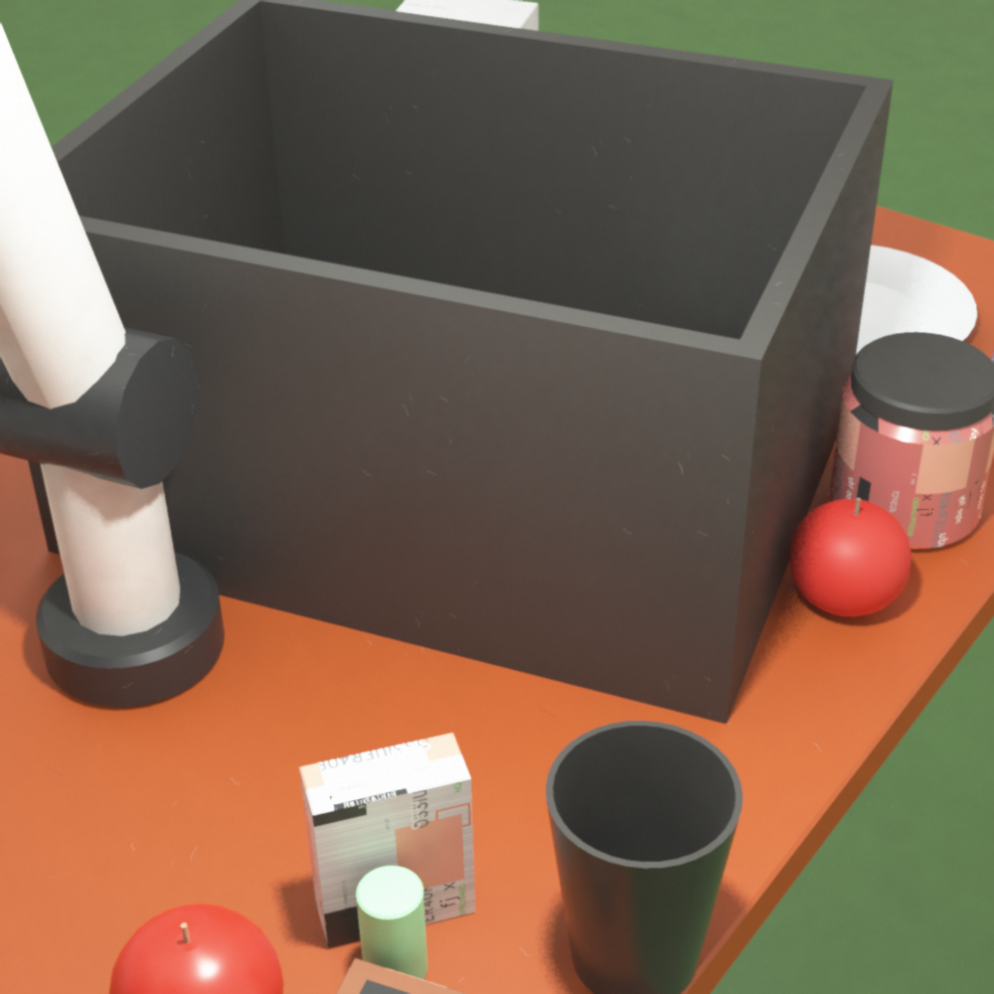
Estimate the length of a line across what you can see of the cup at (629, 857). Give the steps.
True span ≈ 6.9 cm
Edge pixels: (556, 857), (728, 857)
Span in the image = 728 − 556 = 172 px
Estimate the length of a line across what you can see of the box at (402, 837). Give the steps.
True span ≈ 7.1 cm
Edge pixels: (310, 858), (472, 822)
Span in the image = √((472 − 310)² + (858 − 822)²) = 166 px
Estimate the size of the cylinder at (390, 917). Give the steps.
True span ≈ 4.4 cm
Edge pixels: (388, 866), (394, 969)
Span in the image = √((394 − 388)² + (969 − 866)²) = 103 px
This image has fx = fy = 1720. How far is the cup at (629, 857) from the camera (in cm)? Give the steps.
Depth = focal length × true span / span in the image = 1720 × 6.9 / 172 = 69.0 cm
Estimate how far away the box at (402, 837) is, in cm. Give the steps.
Depth = focal length × true span / span in the image = 1720 × 7.1 / 166 = 73.6 cm
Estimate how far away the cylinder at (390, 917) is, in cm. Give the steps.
Depth = focal length × true span / span in the image = 1720 × 4.4 / 103 = 73.5 cm
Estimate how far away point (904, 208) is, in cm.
304.0
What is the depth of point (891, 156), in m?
3.197
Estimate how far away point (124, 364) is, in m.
0.783
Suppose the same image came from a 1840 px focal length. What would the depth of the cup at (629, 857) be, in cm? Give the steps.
Depth = focal length × true span / span in the image = 1840 × 6.9 / 172 = 73.8 cm
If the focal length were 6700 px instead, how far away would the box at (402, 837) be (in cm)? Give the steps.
Depth = focal length × true span / span in the image = 6700 × 7.1 / 166 = 286.6 cm
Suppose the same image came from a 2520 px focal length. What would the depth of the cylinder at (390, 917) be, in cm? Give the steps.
Depth = focal length × true span / span in the image = 2520 × 4.4 / 103 = 107.7 cm
